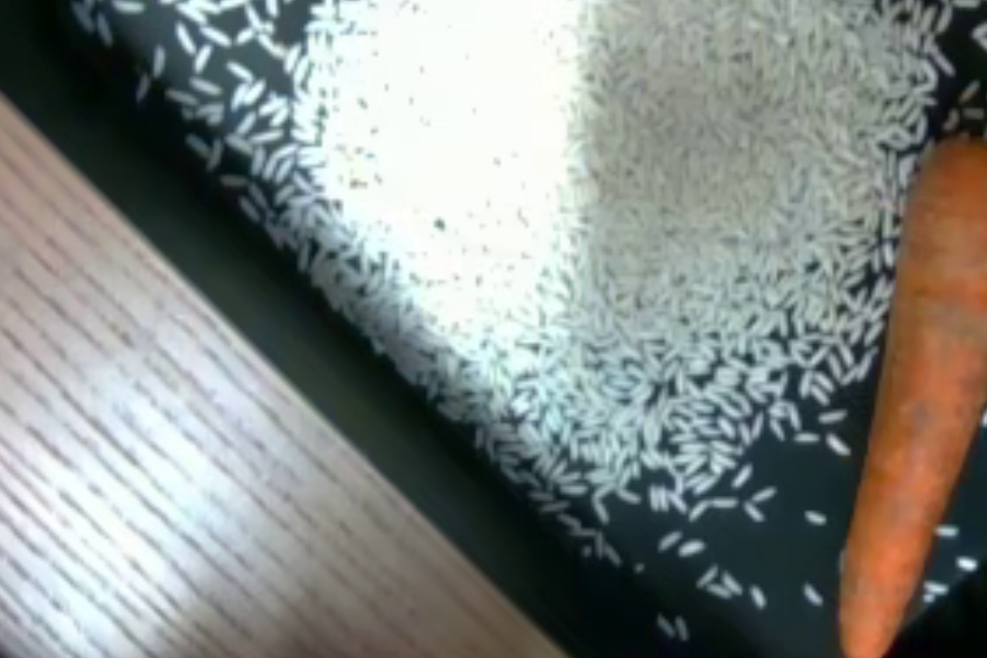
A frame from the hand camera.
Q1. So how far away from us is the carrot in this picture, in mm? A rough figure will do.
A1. Approx. 248 millimetres.

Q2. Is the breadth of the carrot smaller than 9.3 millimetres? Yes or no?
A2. No.

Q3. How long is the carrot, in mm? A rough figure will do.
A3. Approx. 122 millimetres.

